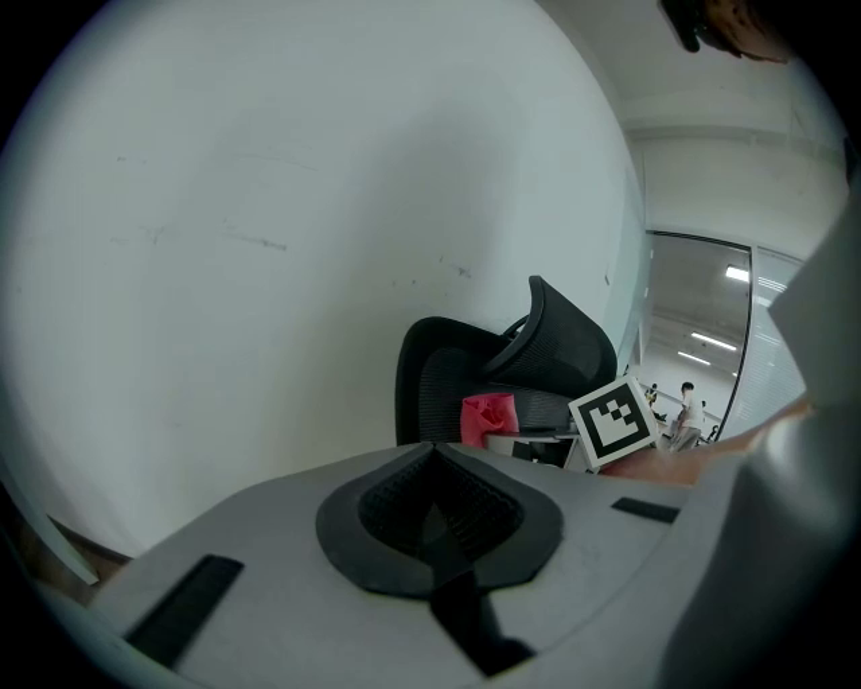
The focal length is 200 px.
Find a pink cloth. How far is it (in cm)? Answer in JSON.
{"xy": [486, 415], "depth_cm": 24.6}
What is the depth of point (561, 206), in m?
0.431
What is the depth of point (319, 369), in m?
0.243
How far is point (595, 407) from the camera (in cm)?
15.6
